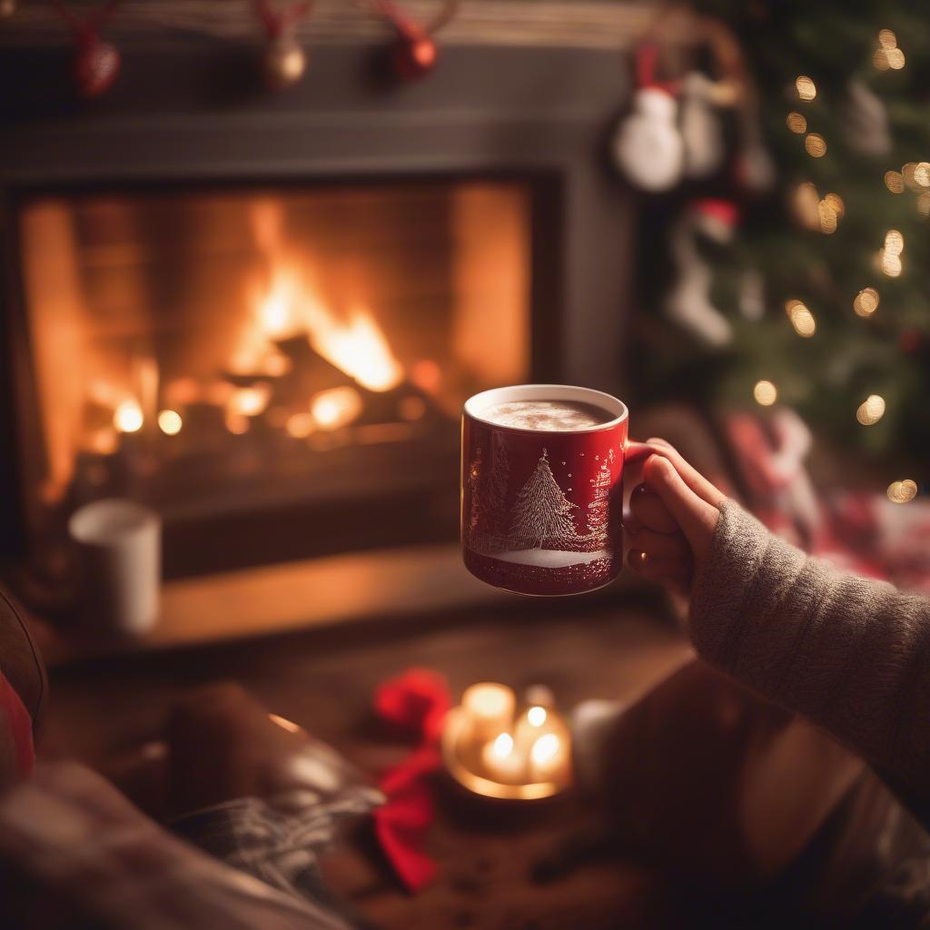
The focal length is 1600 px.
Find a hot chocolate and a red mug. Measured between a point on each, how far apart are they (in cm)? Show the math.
Hot chocolate: at (548, 416), depth ~ 90.9 cm
Red mug: at (543, 494), depth ~ 87.8 cm
Gap across the image ~ 4.4 cm
Depth gap = 90.9 - 87.8 = 3.1 cm
Total distance = sqrt(gap across the image**2 + depth gap**2) = sqrt(4.4**2 + 3.1**2) = 5.4 cm
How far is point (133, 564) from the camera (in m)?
1.315
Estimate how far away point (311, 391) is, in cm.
148.0
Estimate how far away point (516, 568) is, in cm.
89.0
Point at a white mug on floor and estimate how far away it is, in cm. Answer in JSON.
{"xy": [118, 564], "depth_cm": 130.8}
